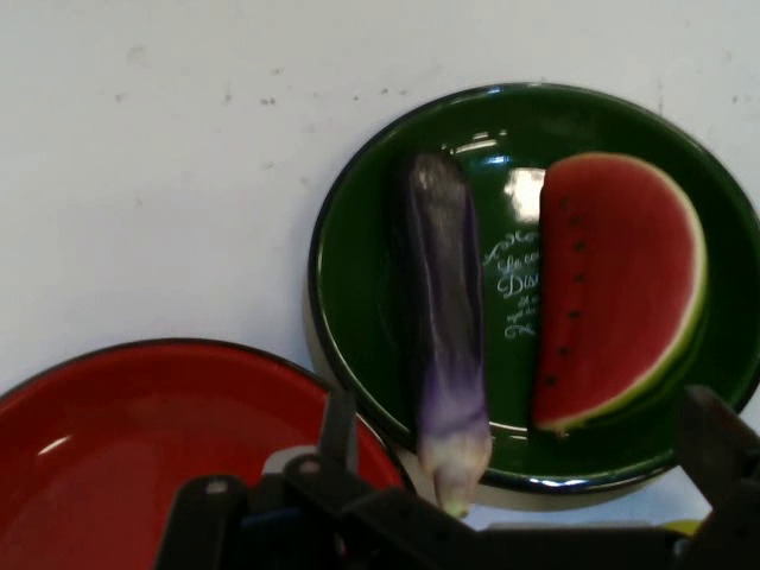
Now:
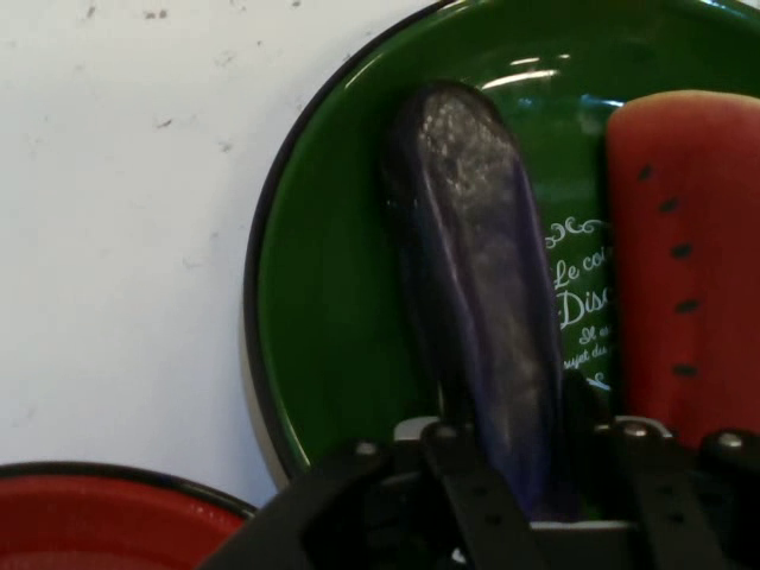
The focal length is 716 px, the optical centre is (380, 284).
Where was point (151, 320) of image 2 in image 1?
[251, 279]
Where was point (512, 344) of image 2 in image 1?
[458, 279]
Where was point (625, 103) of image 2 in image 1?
[557, 162]
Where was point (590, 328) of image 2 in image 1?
[526, 297]
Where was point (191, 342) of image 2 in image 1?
[274, 293]
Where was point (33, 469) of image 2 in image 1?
[184, 340]
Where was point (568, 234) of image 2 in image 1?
[516, 240]
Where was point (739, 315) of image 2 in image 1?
[605, 280]
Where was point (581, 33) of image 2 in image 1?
[532, 119]
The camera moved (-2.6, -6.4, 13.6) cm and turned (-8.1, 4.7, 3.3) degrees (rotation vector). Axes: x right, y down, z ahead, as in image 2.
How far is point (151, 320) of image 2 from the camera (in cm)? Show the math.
In image 1: (251, 279)
Lens distortion: small
Without the rotation = (251, 279) rotated by (8.1, -4.7, -3.3) degrees = (185, 185)
Shift in y = 185 - 320 = -135 px
Pixels from centre = 185 - 284 = -99 px
Depth = (focal length * move down - pixels from centre * move ahead) / shift = (716 * (-6.4) - (-99) * 13.6) / (-135) = (-4582.4 - (-1346.4)) / (-135) = -3236 / (-135) = 24.0 cm
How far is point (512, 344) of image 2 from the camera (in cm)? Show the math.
In image 1: (458, 279)
Lens distortion: small
Without the rotation = (458, 279) rotated by (8.1, -4.7, -3.3) degrees = (396, 174)
Shift in y = 174 - 344 = -170 px
Pixels from centre = 174 - 284 = -110 px
Depth = (focal length * move down - pixels from centre * move ahead) / shift = (716 * (-6.4) - (-110) * 13.6) / (-170) = (-4582.4 - (-1496)) / (-170) = -3086.4 / (-170) = 18.2 cm
